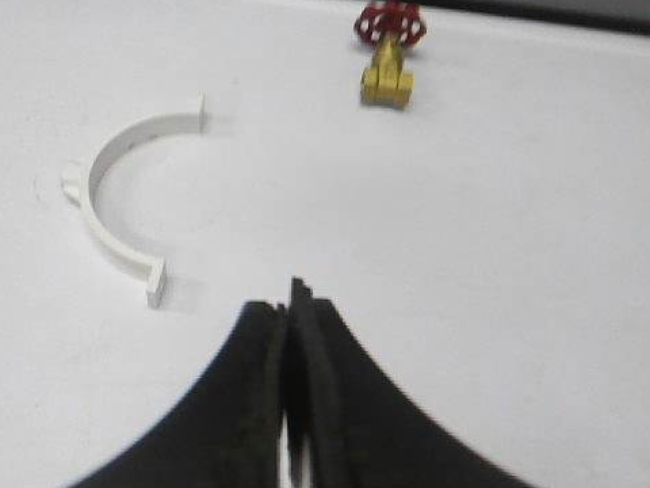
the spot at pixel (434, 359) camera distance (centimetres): 37
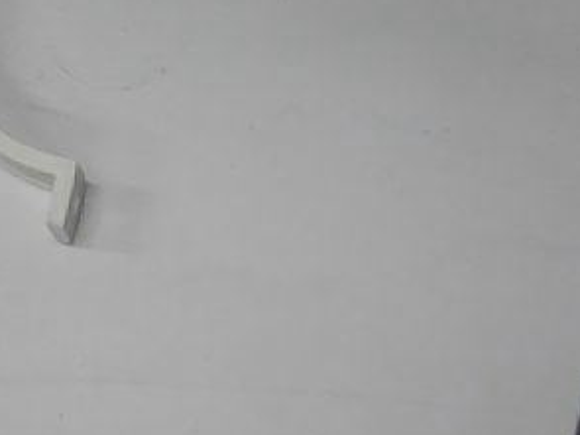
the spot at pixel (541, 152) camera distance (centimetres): 32
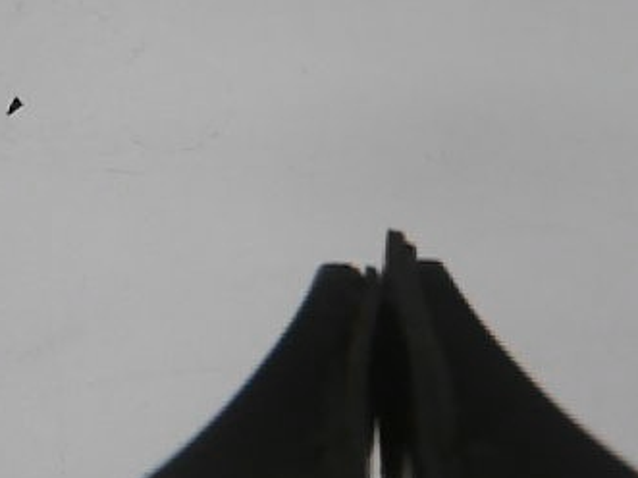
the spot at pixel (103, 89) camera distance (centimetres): 41
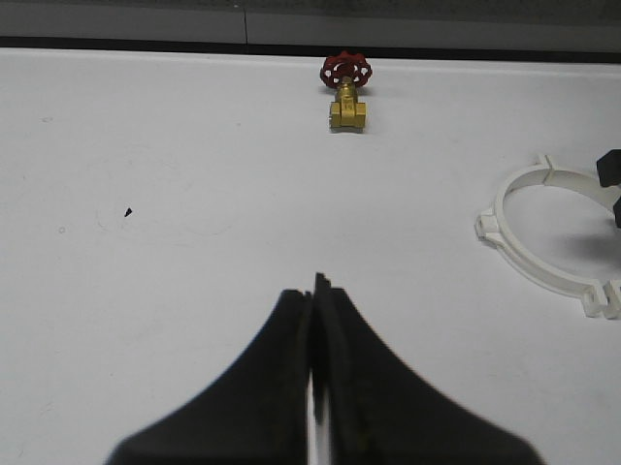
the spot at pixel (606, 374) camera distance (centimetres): 33
